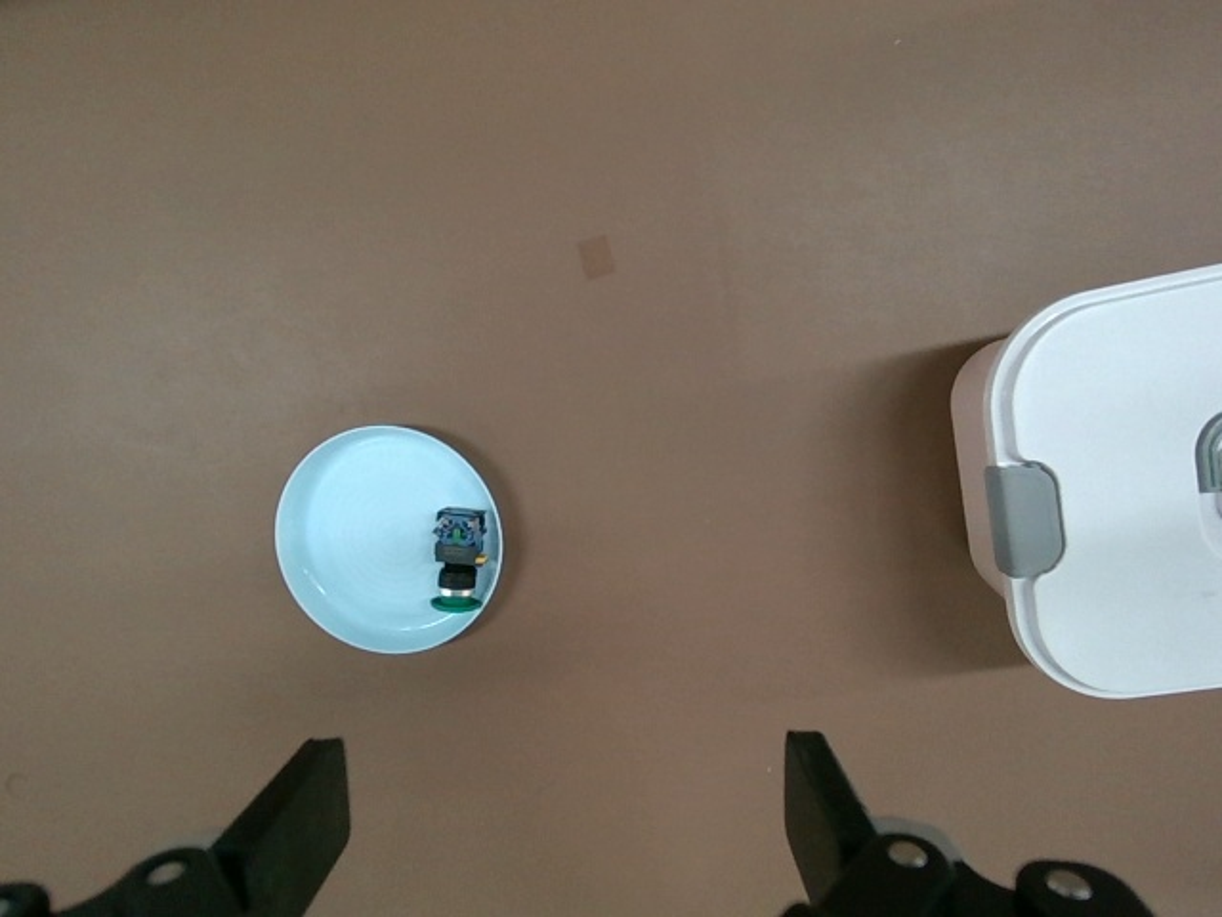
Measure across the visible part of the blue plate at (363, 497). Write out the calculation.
Actual size ≈ 18.4 cm
Edges: (388, 426), (388, 652)
Size in pixels = 652 - 426 = 226 px
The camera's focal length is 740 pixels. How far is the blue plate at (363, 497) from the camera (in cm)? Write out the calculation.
Depth = focal length · actual size / size in pixels = 740 · 18.4 / 226 = 60.2 cm
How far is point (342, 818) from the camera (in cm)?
14.8
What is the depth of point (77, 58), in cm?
57.1
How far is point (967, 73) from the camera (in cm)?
53.0
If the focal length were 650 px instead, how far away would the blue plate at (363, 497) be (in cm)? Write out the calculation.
Depth = focal length · actual size / size in pixels = 650 · 18.4 / 226 = 52.9 cm
